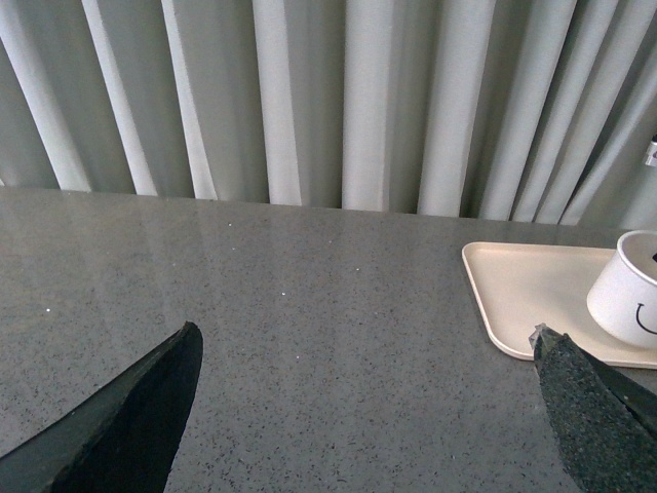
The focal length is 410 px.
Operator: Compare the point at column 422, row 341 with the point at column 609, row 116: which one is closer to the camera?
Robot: point at column 422, row 341
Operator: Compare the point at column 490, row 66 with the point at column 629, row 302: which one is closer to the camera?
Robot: point at column 629, row 302
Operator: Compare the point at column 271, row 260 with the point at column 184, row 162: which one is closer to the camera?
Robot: point at column 271, row 260
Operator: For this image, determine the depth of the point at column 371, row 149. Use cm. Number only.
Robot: 64.3
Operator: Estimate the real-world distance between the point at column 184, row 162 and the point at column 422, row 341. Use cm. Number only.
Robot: 53.2
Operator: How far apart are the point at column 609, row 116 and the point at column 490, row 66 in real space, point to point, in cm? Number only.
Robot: 18.7
